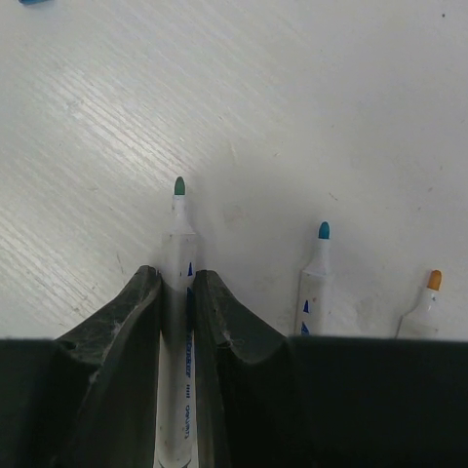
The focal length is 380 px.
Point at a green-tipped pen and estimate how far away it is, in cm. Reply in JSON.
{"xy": [180, 292], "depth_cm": 13.6}
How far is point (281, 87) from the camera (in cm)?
14.6
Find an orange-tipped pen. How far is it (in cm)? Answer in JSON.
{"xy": [423, 307], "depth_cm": 14.6}
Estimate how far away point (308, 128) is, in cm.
14.7
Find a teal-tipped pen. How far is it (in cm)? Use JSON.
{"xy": [316, 283], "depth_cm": 14.6}
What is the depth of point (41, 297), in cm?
15.5
